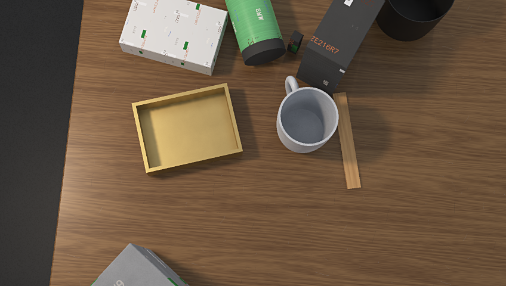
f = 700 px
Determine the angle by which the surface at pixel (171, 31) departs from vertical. roughly 90 degrees
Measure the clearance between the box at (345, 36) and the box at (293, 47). roughly 17 millimeters
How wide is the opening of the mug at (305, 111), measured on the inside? roughly 72 millimeters
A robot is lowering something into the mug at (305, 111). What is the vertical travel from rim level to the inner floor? roughly 87 millimeters
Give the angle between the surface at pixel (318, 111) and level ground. roughly 82 degrees
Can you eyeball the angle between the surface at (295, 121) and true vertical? roughly 90 degrees
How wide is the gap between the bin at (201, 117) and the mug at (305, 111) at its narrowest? roughly 52 millimeters
